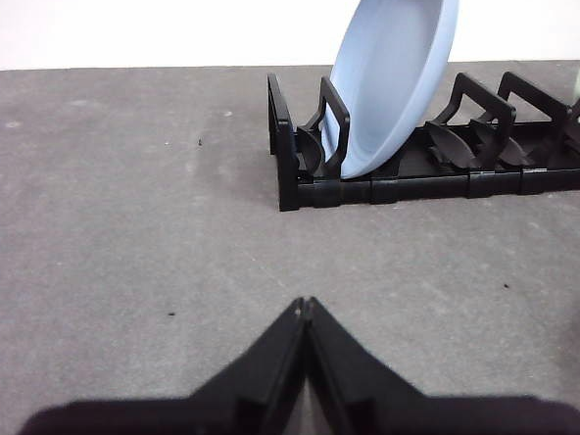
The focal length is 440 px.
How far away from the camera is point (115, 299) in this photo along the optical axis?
28.7 cm

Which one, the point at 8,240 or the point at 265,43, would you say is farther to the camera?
the point at 265,43

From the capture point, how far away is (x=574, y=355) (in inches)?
9.87

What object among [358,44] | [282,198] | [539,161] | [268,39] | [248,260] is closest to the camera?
[248,260]

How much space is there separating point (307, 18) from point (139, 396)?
0.600 meters

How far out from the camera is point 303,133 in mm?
433

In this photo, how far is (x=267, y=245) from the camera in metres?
0.333

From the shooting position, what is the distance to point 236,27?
0.673 metres

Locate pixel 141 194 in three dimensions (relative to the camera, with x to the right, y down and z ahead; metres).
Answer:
(-0.128, -0.020, 0.390)

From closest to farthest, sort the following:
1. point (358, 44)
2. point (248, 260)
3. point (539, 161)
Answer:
point (248, 260)
point (539, 161)
point (358, 44)

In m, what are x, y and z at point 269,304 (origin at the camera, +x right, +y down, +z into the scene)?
(-0.013, 0.055, 0.283)

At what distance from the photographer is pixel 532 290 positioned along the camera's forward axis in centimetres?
29.4

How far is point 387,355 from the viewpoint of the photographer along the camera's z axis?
252 mm

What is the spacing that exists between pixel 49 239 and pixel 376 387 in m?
0.321

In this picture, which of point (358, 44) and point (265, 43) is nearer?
point (358, 44)

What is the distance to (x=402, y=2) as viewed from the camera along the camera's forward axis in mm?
387

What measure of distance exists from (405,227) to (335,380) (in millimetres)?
282

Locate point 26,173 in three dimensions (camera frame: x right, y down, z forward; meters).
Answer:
(-0.240, -0.040, 0.417)

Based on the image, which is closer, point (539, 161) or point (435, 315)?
point (435, 315)

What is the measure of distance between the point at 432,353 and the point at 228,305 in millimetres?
126

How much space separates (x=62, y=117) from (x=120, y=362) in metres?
0.379

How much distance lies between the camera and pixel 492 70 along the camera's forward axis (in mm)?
693

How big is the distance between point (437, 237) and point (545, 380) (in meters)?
0.130
